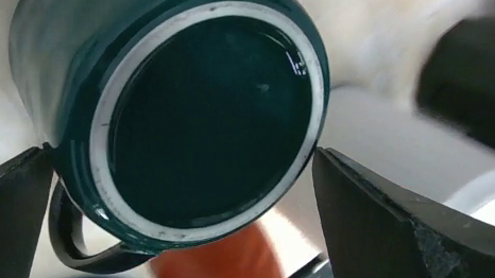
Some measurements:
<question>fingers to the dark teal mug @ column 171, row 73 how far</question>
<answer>approx. 4 centimetres</answer>
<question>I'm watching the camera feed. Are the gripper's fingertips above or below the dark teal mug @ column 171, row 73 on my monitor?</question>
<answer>below</answer>
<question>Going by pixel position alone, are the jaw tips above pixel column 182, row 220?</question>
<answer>yes</answer>
